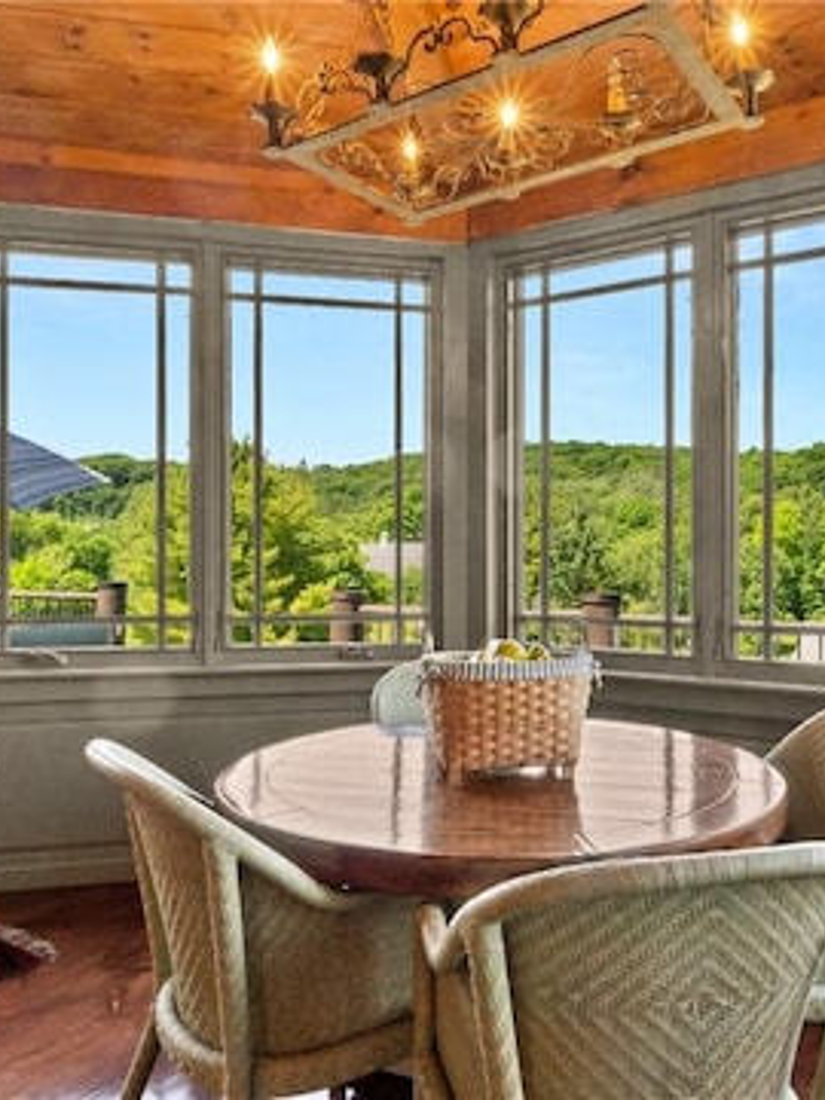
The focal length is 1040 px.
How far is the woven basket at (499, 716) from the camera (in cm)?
194.6
